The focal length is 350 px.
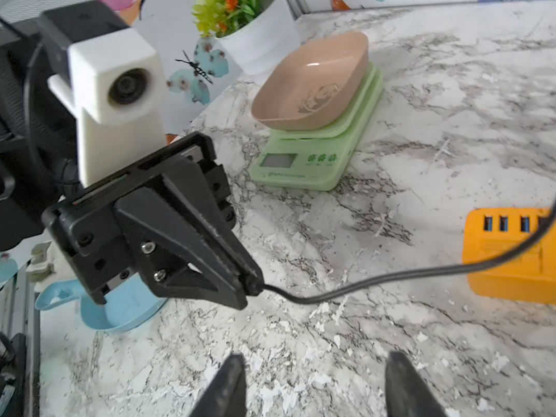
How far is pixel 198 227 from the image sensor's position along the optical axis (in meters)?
0.174

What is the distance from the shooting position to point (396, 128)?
37.6 centimetres

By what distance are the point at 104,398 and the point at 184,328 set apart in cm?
10.2

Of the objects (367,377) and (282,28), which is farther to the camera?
(282,28)

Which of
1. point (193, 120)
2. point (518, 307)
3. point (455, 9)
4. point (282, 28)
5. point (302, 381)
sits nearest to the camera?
point (518, 307)

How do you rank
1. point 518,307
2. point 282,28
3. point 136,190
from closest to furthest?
1. point 136,190
2. point 518,307
3. point 282,28

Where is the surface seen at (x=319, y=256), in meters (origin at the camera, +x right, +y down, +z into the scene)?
(0.041, 0.042, 0.334)

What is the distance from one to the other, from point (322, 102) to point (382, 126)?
79mm

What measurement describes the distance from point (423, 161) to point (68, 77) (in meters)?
0.293

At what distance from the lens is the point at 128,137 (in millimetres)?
182

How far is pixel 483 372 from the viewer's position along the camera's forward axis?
0.214 meters

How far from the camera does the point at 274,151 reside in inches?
17.30

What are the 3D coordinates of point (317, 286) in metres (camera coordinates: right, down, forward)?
(0.037, 0.064, 0.317)

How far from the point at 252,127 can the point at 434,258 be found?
363 millimetres

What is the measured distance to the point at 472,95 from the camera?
341 millimetres

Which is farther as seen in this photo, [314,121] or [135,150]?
[314,121]

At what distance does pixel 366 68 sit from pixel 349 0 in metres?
0.366

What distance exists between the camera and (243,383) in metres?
0.097

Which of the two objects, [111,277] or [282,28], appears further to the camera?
[282,28]

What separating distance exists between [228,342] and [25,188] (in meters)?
0.200

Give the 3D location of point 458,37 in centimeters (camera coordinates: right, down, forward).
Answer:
(22.7, -20.1, 40.7)

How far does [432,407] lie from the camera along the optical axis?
76 mm

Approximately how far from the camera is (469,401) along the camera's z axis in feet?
0.691
